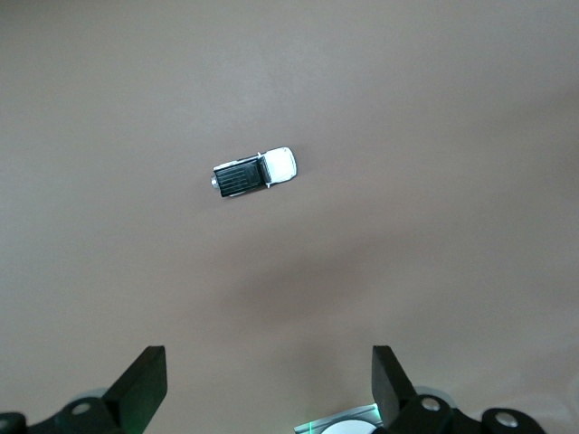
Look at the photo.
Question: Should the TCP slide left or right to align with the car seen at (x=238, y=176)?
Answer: Left

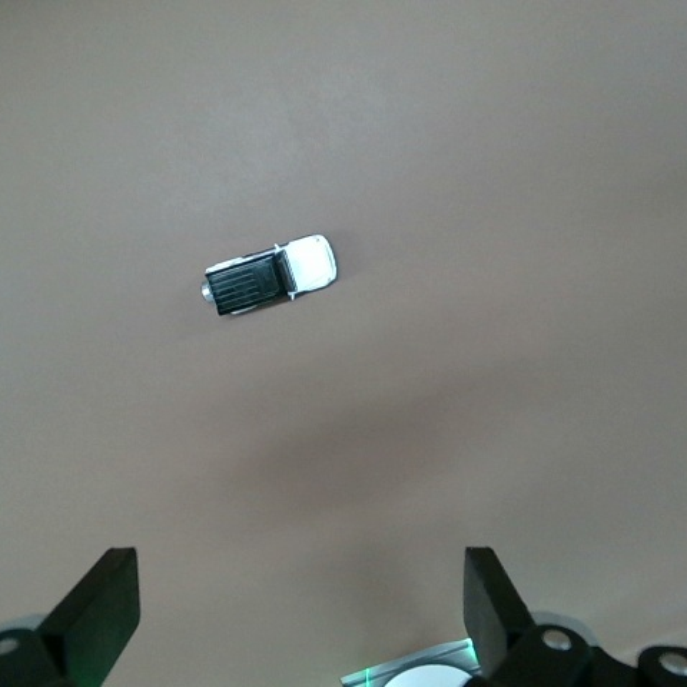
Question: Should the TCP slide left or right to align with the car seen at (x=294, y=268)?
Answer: Left

